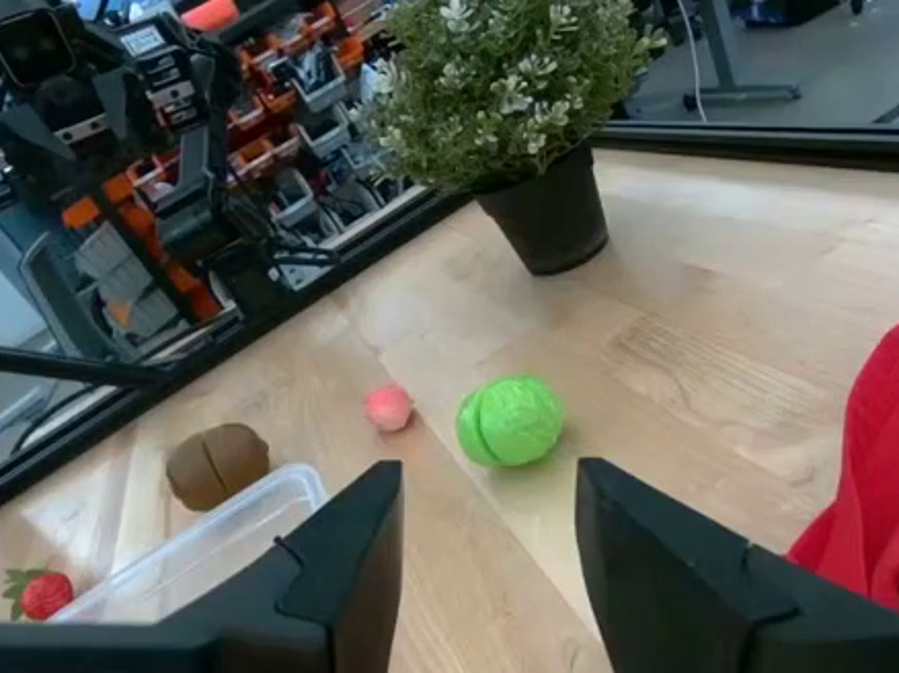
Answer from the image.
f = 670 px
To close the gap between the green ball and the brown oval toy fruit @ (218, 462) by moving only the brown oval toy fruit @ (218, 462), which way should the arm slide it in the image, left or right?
right
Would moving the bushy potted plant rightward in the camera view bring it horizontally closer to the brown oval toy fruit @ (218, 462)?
no
